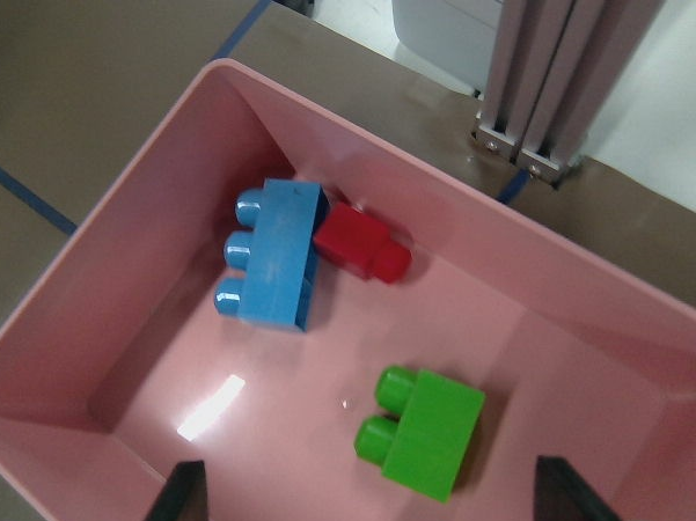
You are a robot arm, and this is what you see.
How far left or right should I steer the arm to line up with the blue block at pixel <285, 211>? Left: 0.040 meters
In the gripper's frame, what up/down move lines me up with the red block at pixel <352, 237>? Up: 0.067 meters
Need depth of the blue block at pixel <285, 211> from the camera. Approximately 0.341 meters
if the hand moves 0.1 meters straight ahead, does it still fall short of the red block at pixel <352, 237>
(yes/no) Yes
